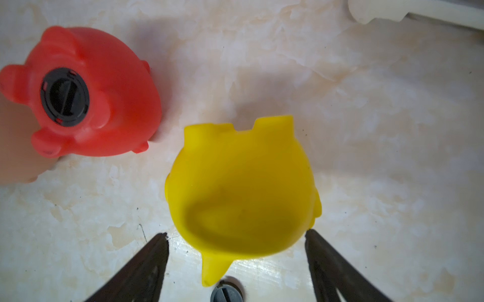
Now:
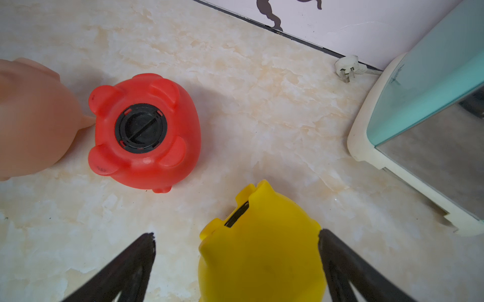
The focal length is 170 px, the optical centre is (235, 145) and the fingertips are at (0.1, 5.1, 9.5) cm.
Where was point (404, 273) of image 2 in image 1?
[441, 148]
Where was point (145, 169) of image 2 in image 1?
[91, 137]
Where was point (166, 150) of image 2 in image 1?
[94, 112]
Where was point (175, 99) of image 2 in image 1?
[76, 47]
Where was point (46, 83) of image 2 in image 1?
out of view
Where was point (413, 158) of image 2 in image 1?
out of view
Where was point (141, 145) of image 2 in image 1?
[74, 115]
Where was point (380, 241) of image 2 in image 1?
[405, 121]
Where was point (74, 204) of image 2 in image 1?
[90, 182]
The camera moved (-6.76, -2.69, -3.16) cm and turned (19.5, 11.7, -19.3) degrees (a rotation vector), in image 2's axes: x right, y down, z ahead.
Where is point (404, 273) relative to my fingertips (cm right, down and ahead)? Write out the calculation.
Match in image 1: (441, 148)
Lens distortion: small
Corrected for the turn = (441, 148) rotated by (-19.5, -11.7, 19.3) degrees = (370, 261)
Disparity in x = 370 − 404 = -34 px
Pixels from centre = 370 − 235 = 135 px
Depth = (focal length × move right − pixels from centre × move ahead) / disparity = (170 × (-6.76) − 135 × (-3.16)) / (-34) = (-1149.2 − (-426.6)) / (-34) = -722.6 / (-34) = 21.3 cm
Right of the camera ≈ 21.2 cm
Down from the camera ≈ 15.1 cm
From the fingertips = (right, down, depth) − fingertips = (21.2, 15.1, 21.3) − (0.1, 5.1, 9.5) = (21.1, 10.0, 11.8) cm
If I closed now, would that point be between the fingertips? no
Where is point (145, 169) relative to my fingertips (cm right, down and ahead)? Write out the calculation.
Match in image 1: (91, 137)
Lens distortion: small
Corrected for the turn = (91, 137) rotated by (-19.5, -11.7, 19.3) degrees = (24, 134)
Disparity in x = 24 − 145 = -121 px
Pixels from centre = 24 − 235 = -211 px
Depth = (focal length × move right − pixels from centre × move ahead) / disparity = (170 × (-6.76) − (-211) × (-3.16)) / (-121) = (-1149.2 − 666.76) / (-121) = -1815.96 / (-121) = 15.0 cm
Right of the camera = (x − centre x) × depth / focal length = (145 − 235) × 15.0 / 170 = -7.9 cm
Down from the camera = (y − centre y) × depth / focal length = (169 − 145) × 15.0 / 170 = 2.1 cm
From the fingertips = (right, down, depth) − fingertips = (-7.9, 2.1, 15.0) − (0.1, 5.1, 9.5) = (-8.0, -3.0, 5.5) cm
If I closed now, would that point be between the fingertips? no
